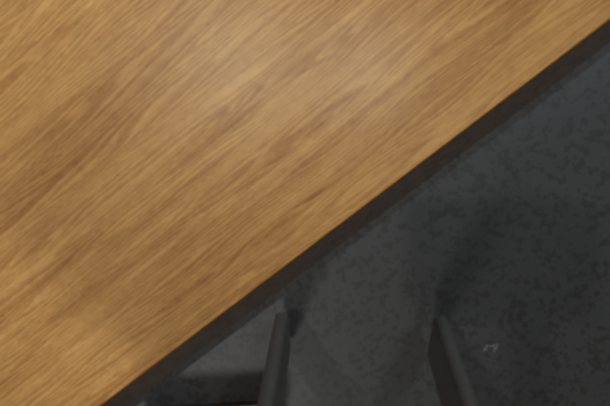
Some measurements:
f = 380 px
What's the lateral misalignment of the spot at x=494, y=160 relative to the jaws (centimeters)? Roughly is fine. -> 4 cm to the right or so.
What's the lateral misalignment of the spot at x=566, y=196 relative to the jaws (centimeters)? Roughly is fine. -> 7 cm to the right or so.
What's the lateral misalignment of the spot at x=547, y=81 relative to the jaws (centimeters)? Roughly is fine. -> 6 cm to the right or so.
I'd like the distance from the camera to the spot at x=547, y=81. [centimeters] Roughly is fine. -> Roughly 13 cm.
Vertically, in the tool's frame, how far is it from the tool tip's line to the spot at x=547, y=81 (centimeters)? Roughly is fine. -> It's 8 cm up.
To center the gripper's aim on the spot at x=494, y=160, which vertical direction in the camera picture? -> It's up.
